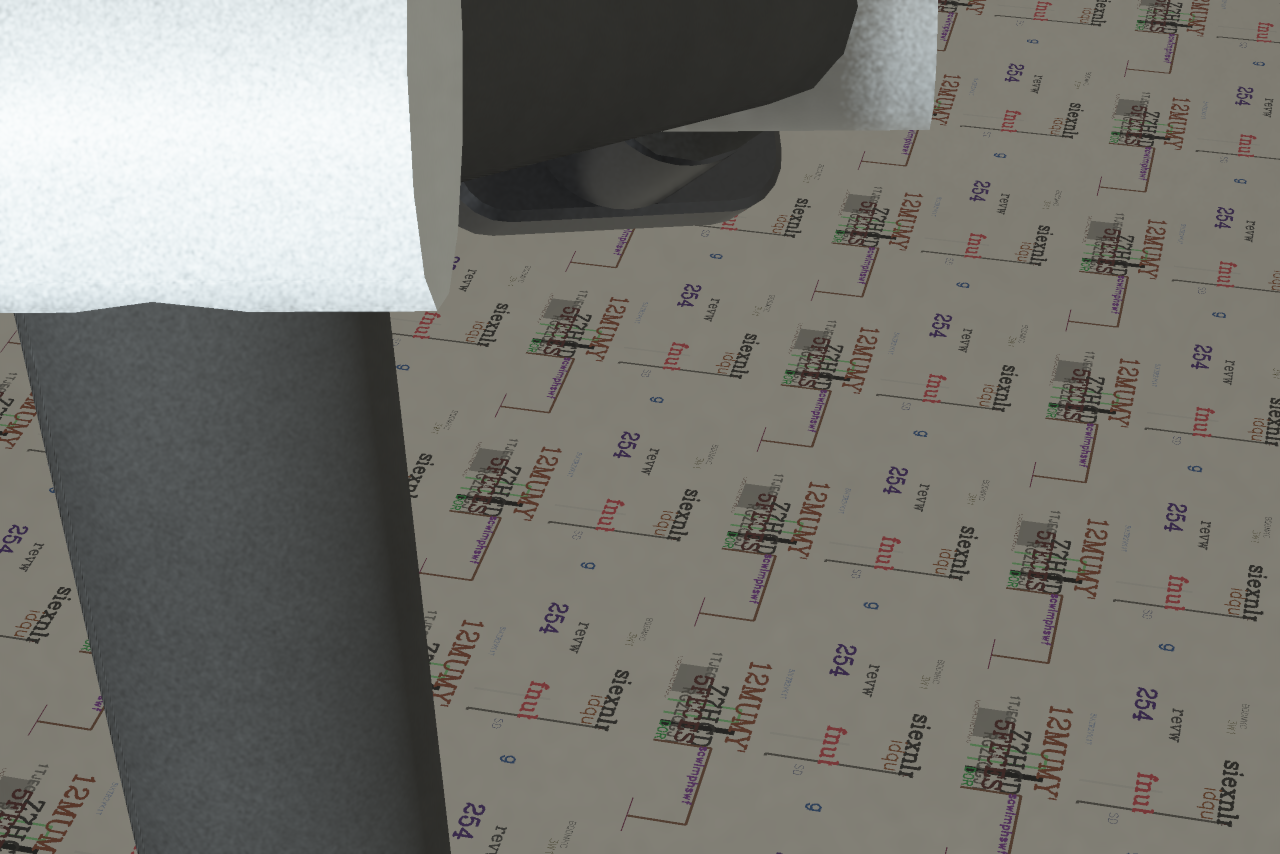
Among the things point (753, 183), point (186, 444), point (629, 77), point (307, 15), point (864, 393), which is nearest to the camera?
point (307, 15)

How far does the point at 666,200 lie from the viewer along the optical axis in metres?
0.831

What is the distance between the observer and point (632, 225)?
84.5cm

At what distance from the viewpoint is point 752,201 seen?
841mm

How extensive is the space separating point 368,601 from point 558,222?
0.405 metres

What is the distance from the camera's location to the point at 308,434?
403mm

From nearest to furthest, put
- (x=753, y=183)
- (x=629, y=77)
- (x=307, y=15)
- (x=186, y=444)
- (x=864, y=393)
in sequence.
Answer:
(x=307, y=15), (x=186, y=444), (x=629, y=77), (x=753, y=183), (x=864, y=393)

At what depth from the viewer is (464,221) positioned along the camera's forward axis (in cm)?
82.7

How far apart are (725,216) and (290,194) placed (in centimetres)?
49.8

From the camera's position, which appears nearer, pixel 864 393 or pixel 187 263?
pixel 187 263

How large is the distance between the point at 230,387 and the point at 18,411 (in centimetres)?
223.2

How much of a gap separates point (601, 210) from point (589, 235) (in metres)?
1.952

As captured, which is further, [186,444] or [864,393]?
[864,393]

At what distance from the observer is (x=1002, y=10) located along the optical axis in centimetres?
311.2

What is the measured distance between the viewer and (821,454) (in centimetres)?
248.5

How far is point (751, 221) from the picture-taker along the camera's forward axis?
278.6cm

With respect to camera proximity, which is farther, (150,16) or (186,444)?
(186,444)

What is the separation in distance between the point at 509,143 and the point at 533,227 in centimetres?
36.6

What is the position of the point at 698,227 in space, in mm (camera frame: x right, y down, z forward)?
(57, -193, 2780)

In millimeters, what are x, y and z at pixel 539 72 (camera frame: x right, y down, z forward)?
(-16, -56, 457)

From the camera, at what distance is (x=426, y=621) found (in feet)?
7.612

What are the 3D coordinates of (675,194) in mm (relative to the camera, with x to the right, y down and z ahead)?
(10, -67, 832)

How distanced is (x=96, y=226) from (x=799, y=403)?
2.195m
